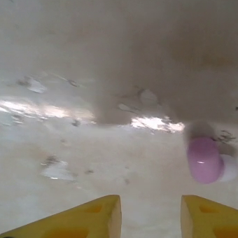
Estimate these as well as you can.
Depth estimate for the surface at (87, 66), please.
~11.3cm.

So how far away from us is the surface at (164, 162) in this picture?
~13.0cm.

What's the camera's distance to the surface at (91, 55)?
~11.1cm.

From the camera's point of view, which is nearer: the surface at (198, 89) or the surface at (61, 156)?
The surface at (198, 89).

